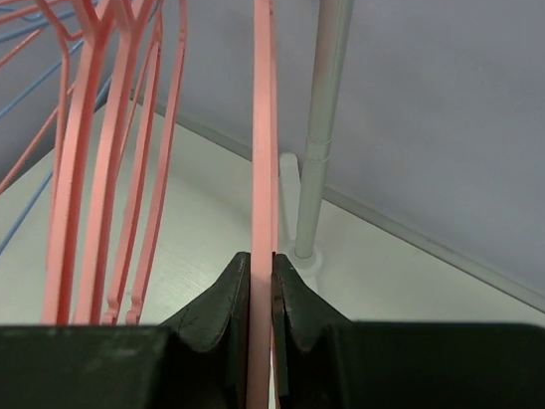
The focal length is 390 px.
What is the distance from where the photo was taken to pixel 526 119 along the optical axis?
1.300 feet

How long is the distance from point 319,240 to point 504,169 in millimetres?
255

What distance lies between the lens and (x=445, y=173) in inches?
19.77

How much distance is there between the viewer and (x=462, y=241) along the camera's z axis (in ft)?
1.89

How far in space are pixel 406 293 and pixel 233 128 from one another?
0.38 m

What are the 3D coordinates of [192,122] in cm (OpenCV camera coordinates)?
(-14.5, -14.8, 70.7)

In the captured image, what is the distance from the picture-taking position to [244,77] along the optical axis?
22.60 inches

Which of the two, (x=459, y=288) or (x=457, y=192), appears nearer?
(x=457, y=192)

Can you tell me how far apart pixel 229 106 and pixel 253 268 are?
559mm

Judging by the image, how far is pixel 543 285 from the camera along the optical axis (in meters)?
0.55

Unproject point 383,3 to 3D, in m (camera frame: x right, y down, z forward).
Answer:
(0.109, -0.199, 0.389)

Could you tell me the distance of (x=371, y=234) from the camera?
59.8cm

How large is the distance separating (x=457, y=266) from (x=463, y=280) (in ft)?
0.07

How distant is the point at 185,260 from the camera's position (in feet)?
1.85

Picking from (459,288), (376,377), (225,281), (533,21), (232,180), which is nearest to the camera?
(376,377)

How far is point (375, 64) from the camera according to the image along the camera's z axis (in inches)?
17.48

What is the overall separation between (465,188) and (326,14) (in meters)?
0.36

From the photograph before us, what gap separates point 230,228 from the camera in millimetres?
595

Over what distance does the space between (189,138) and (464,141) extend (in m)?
0.44

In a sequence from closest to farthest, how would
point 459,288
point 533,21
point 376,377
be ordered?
point 376,377, point 533,21, point 459,288

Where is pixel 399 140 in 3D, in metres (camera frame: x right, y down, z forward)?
(0.161, -0.081, 0.505)

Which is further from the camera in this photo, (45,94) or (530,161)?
(45,94)
